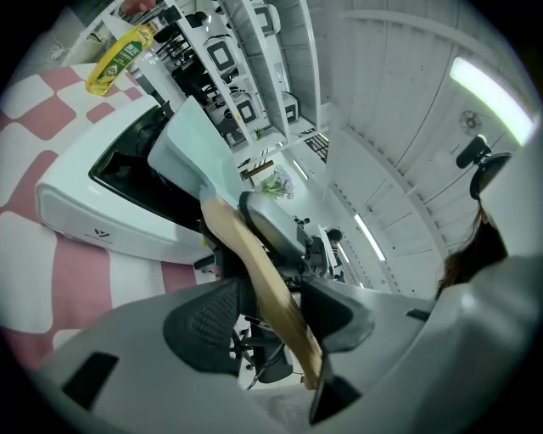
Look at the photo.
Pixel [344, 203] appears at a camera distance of 140.8 in.
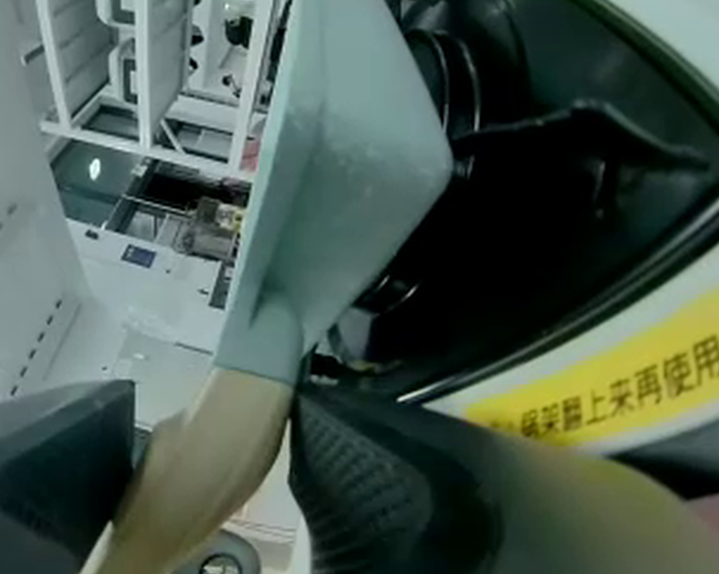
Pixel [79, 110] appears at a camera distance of 45.9 in.
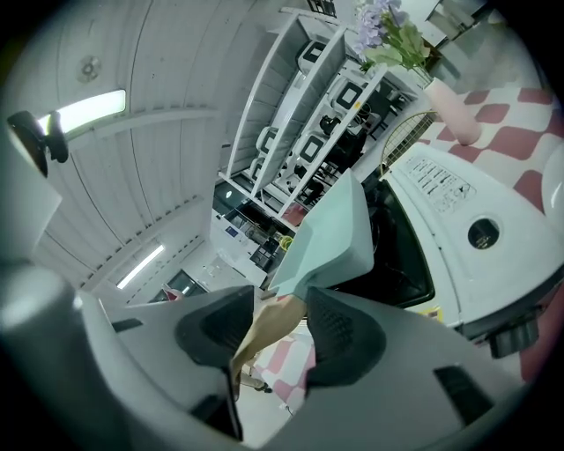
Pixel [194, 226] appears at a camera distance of 138.0 in.
